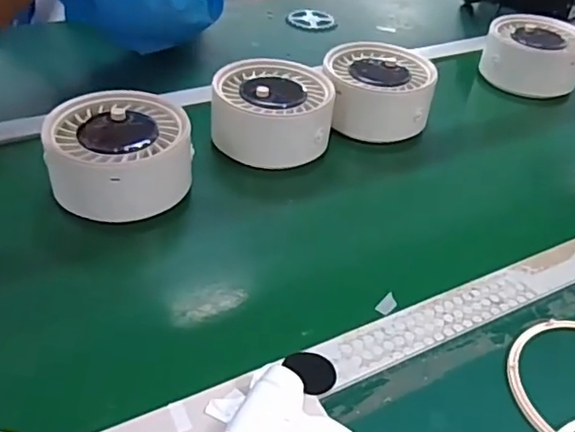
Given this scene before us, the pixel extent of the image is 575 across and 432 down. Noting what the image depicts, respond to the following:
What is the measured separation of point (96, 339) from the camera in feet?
2.13

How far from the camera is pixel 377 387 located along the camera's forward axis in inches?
17.34

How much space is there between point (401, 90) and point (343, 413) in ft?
1.38

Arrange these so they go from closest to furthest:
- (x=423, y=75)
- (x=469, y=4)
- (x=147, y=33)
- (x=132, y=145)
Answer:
(x=132, y=145) < (x=423, y=75) < (x=147, y=33) < (x=469, y=4)

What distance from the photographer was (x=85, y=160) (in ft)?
1.75

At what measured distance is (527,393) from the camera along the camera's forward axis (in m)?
0.44

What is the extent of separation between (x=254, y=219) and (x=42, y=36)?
0.58 meters

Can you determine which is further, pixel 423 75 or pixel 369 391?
pixel 423 75

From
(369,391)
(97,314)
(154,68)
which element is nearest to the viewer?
(369,391)

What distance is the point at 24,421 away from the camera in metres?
0.61

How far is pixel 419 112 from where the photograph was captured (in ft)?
2.36

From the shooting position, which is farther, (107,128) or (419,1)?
(419,1)

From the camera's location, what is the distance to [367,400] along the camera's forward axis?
431mm

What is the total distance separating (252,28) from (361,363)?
705 mm

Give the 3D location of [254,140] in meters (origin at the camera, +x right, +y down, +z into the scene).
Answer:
(-0.037, -0.084, 0.649)

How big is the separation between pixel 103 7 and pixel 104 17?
13mm

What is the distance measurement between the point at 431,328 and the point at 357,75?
1.161 ft

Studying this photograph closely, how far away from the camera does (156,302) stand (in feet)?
2.20

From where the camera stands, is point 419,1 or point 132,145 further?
point 419,1

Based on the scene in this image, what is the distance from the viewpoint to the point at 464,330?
1.618ft

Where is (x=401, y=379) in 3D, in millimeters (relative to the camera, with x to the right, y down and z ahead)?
(87, 124, 448)

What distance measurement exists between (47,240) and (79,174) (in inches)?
3.50

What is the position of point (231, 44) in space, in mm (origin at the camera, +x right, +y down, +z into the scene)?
(-92, -279, 953)
